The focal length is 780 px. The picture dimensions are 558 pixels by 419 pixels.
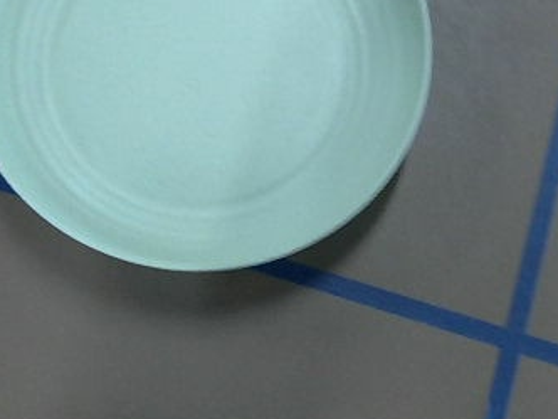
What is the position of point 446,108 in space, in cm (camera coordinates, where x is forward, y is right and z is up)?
(40.4, 8.7, 5.2)

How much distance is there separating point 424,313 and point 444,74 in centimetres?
12.6

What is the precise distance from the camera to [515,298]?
0.379 m

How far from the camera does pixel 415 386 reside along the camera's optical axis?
0.370 m

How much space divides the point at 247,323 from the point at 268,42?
14.5cm

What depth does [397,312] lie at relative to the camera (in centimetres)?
37.9

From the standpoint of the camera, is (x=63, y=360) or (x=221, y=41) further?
(x=221, y=41)

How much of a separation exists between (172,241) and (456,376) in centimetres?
15.2

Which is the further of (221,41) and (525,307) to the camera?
(221,41)

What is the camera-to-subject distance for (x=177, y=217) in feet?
1.256

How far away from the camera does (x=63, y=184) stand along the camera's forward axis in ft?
1.241

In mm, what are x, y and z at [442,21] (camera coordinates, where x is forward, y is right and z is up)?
(416, 87, 100)

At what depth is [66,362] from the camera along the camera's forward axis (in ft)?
1.233

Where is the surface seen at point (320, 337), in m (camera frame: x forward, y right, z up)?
(0.377, 0.020, -0.063)

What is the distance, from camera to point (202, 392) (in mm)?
371

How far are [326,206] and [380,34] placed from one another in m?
0.095

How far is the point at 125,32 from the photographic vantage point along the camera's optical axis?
407mm

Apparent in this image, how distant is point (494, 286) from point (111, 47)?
0.228m

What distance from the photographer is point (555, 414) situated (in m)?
0.366

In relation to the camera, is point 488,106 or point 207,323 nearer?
point 207,323

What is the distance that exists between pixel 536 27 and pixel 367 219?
5.50 inches
